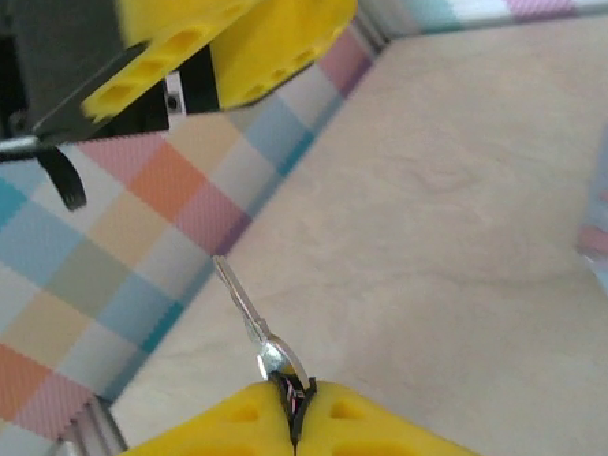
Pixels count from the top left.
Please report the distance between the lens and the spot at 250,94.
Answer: The spot at 250,94 sits about 0.195 metres away.
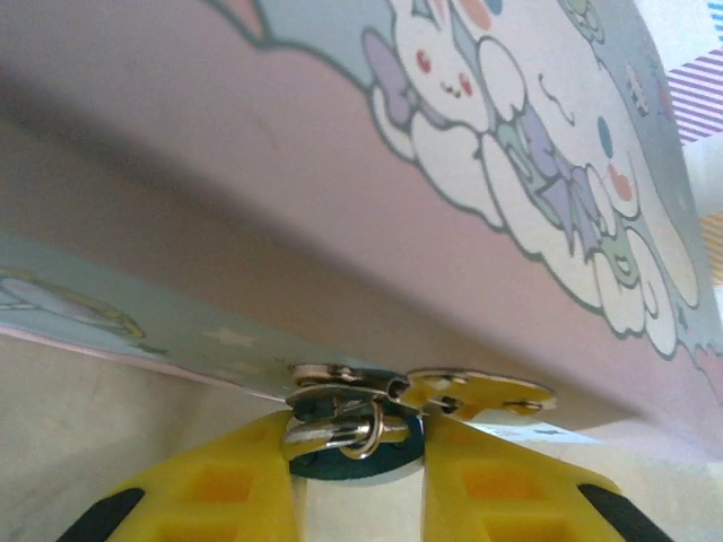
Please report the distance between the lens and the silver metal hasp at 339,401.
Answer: The silver metal hasp at 339,401 sits about 0.075 metres away.
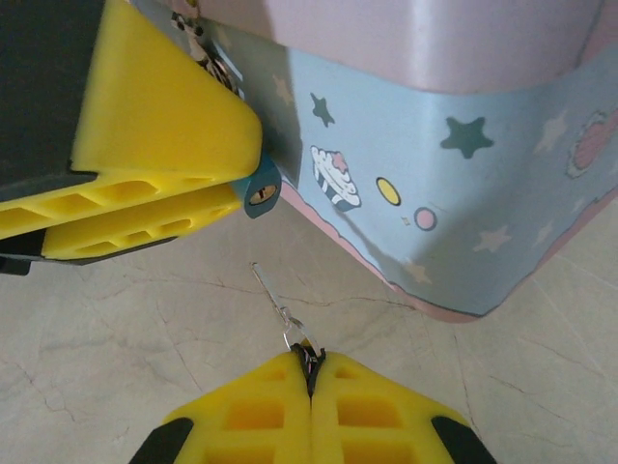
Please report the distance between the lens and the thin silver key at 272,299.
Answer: The thin silver key at 272,299 sits about 0.176 metres away.
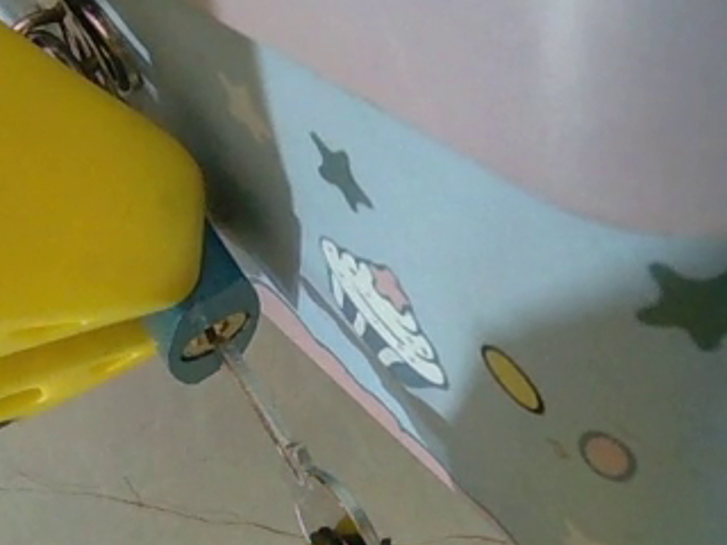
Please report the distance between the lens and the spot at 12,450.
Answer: The spot at 12,450 sits about 0.210 metres away.
